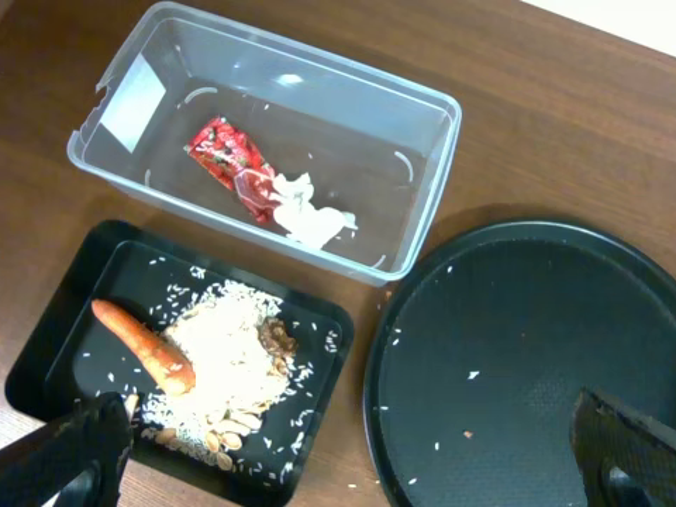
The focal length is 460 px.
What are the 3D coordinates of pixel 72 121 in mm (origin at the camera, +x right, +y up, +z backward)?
(-296, 147, -518)

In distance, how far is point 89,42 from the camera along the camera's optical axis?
0.55 m

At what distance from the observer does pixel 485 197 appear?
50.1cm

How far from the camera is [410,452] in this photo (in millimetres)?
429

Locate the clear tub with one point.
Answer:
[427,157]

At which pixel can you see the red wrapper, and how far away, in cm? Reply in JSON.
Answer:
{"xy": [224, 151], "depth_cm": 49.6}

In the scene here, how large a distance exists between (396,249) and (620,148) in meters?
0.30

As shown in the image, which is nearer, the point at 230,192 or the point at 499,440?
the point at 499,440

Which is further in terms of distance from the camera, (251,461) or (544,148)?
(544,148)

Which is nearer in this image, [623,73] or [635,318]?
[635,318]

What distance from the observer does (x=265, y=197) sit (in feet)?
1.56

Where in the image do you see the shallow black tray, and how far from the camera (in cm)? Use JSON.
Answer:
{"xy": [59, 331], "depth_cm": 44.1}

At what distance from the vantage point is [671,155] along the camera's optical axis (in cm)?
51.9

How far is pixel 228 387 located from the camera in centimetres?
43.1

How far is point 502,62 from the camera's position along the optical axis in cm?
54.8

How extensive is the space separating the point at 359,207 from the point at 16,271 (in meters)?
0.36

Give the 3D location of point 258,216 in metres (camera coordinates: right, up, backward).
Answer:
(-0.081, 0.038, -0.473)

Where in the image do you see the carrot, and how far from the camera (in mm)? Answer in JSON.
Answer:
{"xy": [144, 342], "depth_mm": 430}

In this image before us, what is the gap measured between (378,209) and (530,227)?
6.36 inches

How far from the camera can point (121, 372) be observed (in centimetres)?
44.5

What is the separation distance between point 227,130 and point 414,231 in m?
0.24
